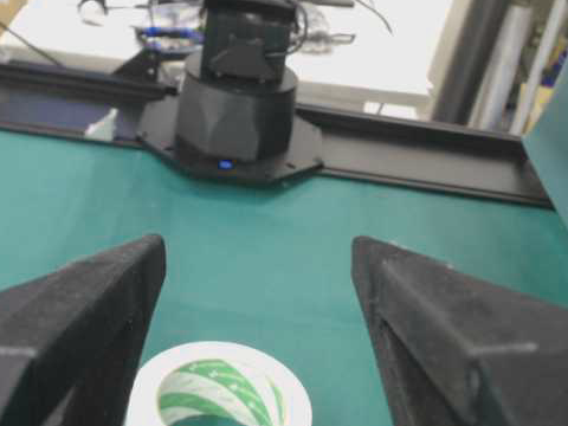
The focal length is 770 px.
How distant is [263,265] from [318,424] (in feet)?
0.711

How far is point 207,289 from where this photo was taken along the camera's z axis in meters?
0.703

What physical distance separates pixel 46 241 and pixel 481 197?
1.741 ft

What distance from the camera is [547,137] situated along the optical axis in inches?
41.56

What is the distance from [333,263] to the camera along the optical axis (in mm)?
777

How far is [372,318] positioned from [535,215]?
2.830 ft

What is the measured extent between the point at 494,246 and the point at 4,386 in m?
0.828

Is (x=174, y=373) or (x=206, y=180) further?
(x=206, y=180)

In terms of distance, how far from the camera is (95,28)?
5.095ft

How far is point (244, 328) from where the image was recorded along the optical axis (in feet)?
2.168

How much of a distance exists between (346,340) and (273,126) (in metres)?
0.343

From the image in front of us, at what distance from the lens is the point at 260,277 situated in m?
0.734

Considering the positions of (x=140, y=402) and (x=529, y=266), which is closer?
(x=140, y=402)

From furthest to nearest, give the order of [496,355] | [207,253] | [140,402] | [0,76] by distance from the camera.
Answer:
1. [0,76]
2. [207,253]
3. [140,402]
4. [496,355]

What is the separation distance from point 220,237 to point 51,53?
776 millimetres

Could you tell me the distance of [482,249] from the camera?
33.65 inches

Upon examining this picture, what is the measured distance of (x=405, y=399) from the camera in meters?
0.124

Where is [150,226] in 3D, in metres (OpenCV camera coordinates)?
(-0.136, 0.014, 0.786)

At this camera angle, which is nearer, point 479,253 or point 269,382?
point 269,382

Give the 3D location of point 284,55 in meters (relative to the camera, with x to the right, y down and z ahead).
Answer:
(0.001, -0.188, 0.920)

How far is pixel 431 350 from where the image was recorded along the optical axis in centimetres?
10.4

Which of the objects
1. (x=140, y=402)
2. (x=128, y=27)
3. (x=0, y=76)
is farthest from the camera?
(x=128, y=27)

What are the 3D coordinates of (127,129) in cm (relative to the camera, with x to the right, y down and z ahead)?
(-20.1, -10.7, 98.3)
